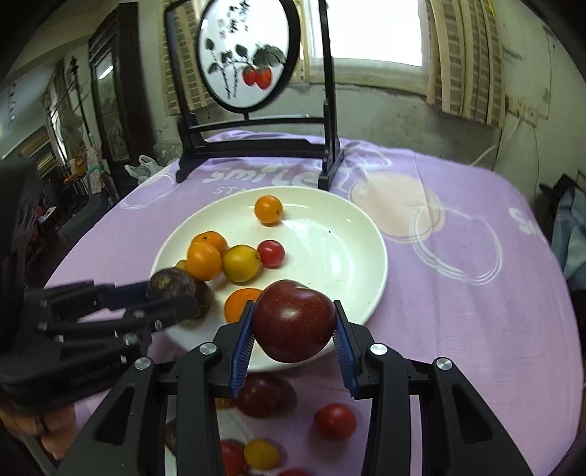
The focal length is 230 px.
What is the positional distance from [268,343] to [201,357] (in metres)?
0.033

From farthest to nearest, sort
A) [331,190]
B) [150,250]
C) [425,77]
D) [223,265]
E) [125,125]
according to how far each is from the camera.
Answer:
[125,125] > [425,77] > [331,190] > [150,250] > [223,265]

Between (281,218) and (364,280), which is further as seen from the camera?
(281,218)

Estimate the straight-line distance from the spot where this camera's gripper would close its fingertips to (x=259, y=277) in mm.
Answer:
119

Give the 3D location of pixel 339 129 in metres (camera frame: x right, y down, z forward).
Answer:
(0.209, -0.557, 0.921)

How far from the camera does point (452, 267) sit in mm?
218

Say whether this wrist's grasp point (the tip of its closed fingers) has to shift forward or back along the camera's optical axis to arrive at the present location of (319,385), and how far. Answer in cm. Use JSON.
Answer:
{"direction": "forward", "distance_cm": 3.1}

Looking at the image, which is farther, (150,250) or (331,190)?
(331,190)

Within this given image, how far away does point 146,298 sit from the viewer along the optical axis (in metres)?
0.144

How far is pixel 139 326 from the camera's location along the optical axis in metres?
0.092

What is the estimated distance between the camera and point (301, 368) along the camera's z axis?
17.3 cm

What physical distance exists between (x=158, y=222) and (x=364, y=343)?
0.388 m

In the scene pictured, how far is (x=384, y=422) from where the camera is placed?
4.3 cm

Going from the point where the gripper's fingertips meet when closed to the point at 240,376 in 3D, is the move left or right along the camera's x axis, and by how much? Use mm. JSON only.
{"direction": "left", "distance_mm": 21}

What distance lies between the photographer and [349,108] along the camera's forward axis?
834 mm

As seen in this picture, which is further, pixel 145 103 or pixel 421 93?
pixel 145 103

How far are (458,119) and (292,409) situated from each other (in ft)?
3.597

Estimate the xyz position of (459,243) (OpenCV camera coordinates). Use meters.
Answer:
(0.216, -0.008, 0.239)

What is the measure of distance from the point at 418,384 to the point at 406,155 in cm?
48.0

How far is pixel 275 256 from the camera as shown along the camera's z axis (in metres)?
0.237

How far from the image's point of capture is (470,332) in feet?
0.532

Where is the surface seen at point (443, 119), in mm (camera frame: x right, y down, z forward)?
(634, -554, 685)

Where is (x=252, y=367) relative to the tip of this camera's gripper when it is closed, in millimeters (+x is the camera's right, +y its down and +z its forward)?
(-31, 46, 12)

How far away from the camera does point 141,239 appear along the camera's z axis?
0.316 m

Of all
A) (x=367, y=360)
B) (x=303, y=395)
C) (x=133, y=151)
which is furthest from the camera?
(x=133, y=151)

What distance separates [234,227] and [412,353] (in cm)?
26.7

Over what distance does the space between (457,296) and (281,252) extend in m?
0.201
